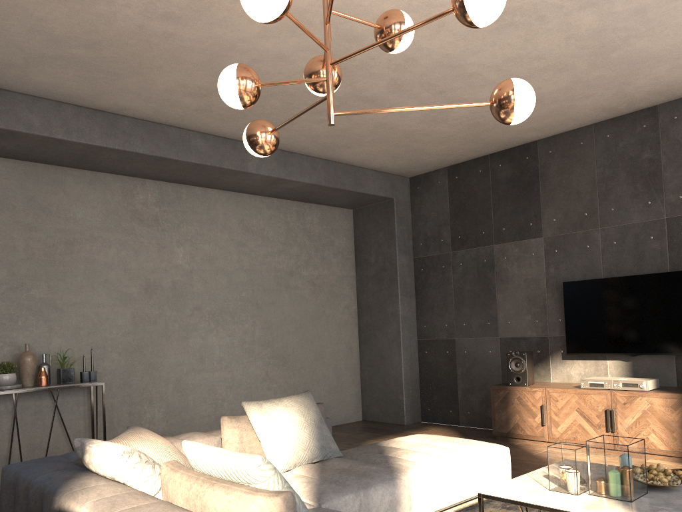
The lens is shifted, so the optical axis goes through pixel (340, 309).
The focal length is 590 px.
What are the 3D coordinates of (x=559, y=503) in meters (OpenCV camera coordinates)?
(1.01, 0.90, 2.73)

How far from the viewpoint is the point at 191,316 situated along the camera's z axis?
6.07m

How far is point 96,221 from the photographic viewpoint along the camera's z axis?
216 inches

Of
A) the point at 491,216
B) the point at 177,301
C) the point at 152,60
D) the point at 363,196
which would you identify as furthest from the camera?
the point at 363,196

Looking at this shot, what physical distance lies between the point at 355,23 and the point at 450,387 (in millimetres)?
4439

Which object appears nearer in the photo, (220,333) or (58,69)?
(58,69)

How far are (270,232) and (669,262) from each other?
4.08 metres

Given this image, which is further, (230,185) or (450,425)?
(450,425)

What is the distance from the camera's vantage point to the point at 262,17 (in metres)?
2.09

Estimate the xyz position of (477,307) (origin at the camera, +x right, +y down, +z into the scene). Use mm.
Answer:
(1549, -26, 6658)

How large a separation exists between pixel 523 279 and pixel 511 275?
0.16 metres

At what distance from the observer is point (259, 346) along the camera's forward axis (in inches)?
260

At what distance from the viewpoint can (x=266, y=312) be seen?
22.0 ft

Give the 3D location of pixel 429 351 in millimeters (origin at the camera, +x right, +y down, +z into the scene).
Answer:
(1084, 508, 7174)

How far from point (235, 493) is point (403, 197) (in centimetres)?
590

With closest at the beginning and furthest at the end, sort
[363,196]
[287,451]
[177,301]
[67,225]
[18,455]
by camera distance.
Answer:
1. [287,451]
2. [18,455]
3. [67,225]
4. [177,301]
5. [363,196]

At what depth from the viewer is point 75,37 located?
365cm

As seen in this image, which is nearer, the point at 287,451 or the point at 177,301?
the point at 287,451

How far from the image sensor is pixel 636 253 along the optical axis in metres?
5.39

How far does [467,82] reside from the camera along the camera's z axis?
15.0ft

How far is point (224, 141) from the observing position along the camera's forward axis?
18.3ft

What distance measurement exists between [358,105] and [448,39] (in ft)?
3.93

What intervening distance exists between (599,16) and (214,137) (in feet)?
11.0
